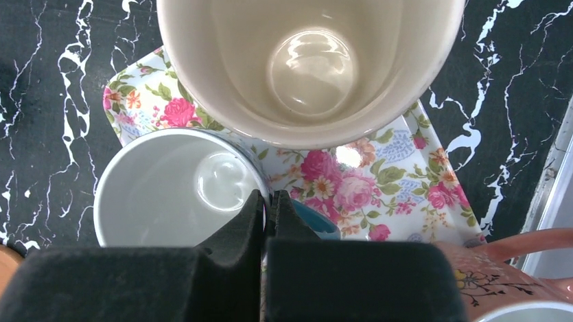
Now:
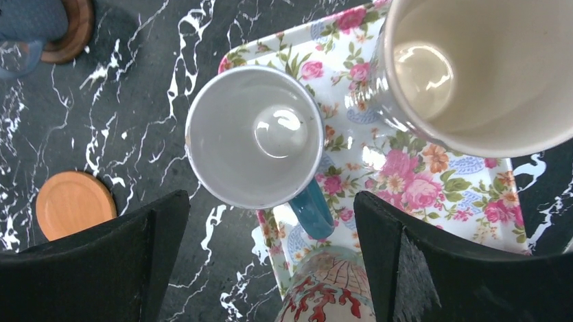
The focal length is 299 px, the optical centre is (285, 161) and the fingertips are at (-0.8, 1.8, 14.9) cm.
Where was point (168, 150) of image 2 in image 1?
[77, 200]
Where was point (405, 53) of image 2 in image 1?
[289, 46]
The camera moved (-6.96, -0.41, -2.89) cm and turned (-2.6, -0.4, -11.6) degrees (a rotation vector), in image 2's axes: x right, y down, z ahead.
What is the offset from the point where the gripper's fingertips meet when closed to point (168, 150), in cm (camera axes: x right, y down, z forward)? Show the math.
In image 1: (77, 200)
Lens distortion: small
Corrected for the turn = (77, 200) rotated by (2.6, 0.4, 11.6) degrees = (78, 144)
Parallax in x = 78 − 168 = -90 px
Pixels from centre = 78 − 285 = -207 px
Depth = (focal length × move right − pixels from centre × move ahead) / parallax = (299 × (-6.96) − (-207) × (-2.89)) / (-90) = (-2081.04 − 598.23) / (-90) = -2679.27 / (-90) = 29.8 cm
Right of the camera = (x − centre x) × depth / focal length = (168 − 285) × 29.8 / 299 = -11.7 cm
Down from the camera = (y − centre y) × depth / focal length = (150 − 161) × 29.8 / 299 = -1.1 cm
From the fingertips = (right, down, depth) − fingertips = (-11.7, -1.1, 29.8) − (-0.8, 1.8, 14.9) = (-10.9, -2.9, 14.9) cm
Between the fingers? no
